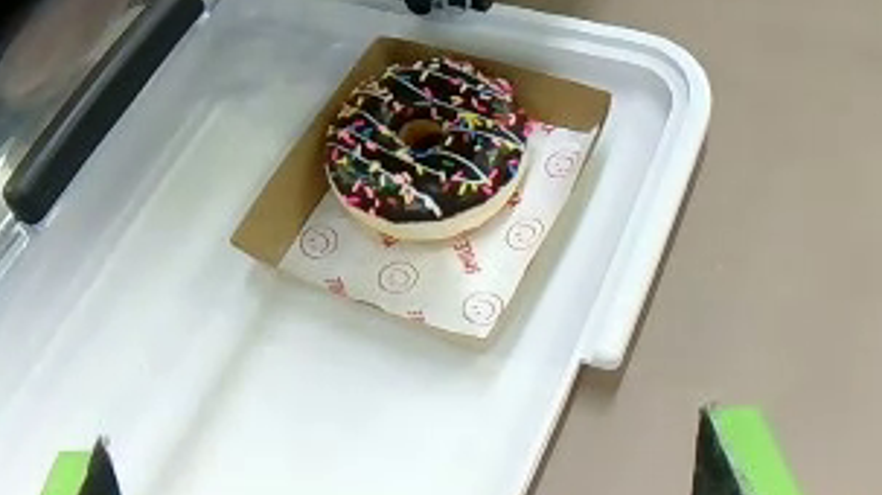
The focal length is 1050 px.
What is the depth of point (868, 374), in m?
0.403
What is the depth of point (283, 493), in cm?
41.2
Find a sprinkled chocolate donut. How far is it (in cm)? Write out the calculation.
Location: (426, 144)
Opposite edges: (327, 147), (525, 147)
Span in pixels = 525 - 327 = 198 px
Actual span ≈ 9.1 cm
Distance = focal length × actual span / span in pixels = 1050 × 9.1 / 198 = 48.3 cm
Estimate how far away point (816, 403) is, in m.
0.401
